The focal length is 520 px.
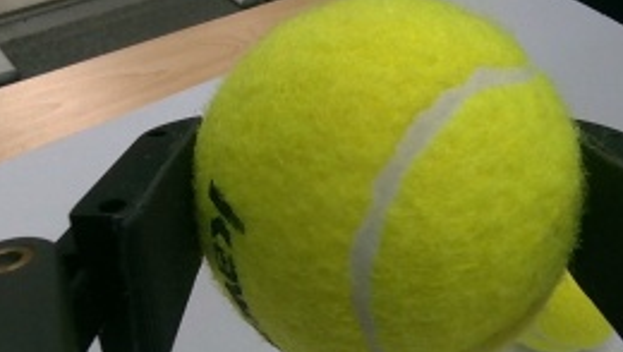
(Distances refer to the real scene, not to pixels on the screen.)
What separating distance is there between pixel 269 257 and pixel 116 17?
185.8 centimetres

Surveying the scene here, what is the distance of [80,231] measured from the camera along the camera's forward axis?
0.253 ft

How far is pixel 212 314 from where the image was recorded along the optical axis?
266 millimetres

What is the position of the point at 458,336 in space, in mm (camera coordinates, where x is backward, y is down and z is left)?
(-78, 25, -23)

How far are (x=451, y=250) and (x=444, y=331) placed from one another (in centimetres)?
1.4

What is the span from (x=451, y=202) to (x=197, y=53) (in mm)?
424

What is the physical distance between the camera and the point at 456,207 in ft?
0.235

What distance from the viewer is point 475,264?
0.073m

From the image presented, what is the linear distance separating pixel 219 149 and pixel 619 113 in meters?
0.448

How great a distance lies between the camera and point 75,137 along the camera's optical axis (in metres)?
0.349

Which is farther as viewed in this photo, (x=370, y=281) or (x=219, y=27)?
(x=219, y=27)

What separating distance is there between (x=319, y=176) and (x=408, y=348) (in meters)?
0.030

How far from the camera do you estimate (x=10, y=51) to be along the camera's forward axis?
5.141 ft

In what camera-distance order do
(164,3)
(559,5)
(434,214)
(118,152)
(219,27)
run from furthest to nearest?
(164,3) > (559,5) > (219,27) > (118,152) > (434,214)

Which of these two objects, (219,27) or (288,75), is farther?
(219,27)

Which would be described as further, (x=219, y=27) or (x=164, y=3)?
(x=164, y=3)

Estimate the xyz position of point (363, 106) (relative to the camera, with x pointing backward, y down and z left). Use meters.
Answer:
(-0.073, -0.010, -0.007)

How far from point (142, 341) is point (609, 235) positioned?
81mm

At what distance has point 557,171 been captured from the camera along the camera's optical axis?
0.079 meters

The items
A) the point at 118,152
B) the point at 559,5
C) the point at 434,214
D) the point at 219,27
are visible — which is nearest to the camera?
the point at 434,214

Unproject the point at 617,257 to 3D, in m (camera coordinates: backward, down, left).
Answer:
(-0.087, 0.014, -0.054)

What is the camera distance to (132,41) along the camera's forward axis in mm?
1666

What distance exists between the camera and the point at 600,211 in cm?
9.1
